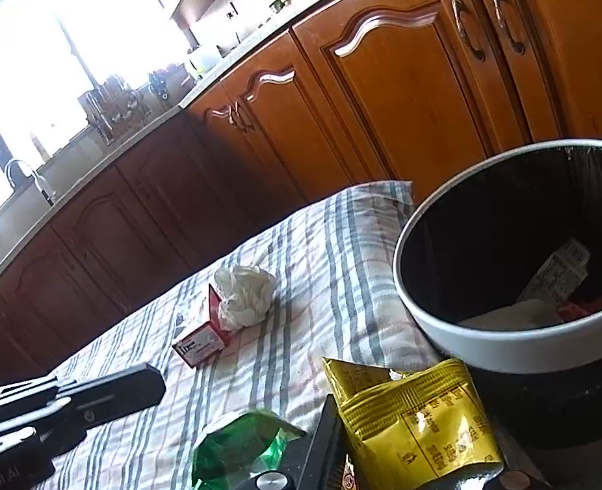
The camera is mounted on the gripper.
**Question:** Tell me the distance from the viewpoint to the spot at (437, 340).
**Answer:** Approximately 20.7 cm.

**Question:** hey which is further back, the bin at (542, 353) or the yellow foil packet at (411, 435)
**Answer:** The bin.

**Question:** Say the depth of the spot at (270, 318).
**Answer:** Approximately 35.1 cm.

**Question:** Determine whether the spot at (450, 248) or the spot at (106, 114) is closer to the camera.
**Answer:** The spot at (450, 248).

